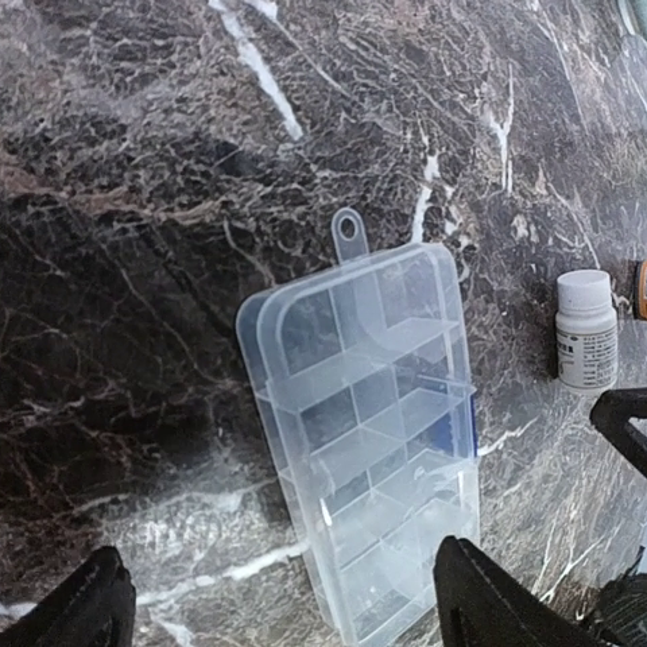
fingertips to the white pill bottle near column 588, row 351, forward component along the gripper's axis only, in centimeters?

10.7 centimeters.

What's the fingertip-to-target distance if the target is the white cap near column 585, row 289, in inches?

7.3 inches.

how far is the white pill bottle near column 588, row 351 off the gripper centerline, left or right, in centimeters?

Right 14.9 centimeters.

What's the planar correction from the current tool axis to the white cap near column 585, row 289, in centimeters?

Right 14.4 centimeters; up 2.8 centimeters.

